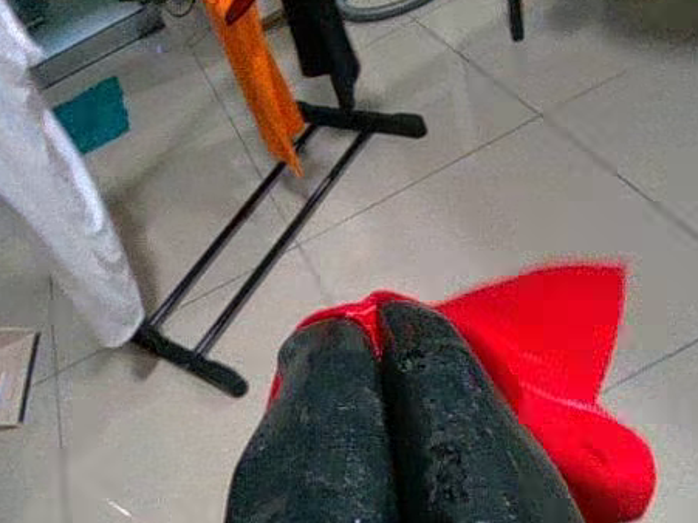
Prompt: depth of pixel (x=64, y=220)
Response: Approx. 842 millimeters

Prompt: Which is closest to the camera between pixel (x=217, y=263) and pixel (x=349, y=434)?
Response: Pixel (x=349, y=434)

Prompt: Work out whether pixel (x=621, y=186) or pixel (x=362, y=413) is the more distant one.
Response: Pixel (x=621, y=186)

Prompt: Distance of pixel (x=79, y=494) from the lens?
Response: Approx. 949 millimeters

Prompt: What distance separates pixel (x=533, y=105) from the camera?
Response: Approx. 1168 millimeters

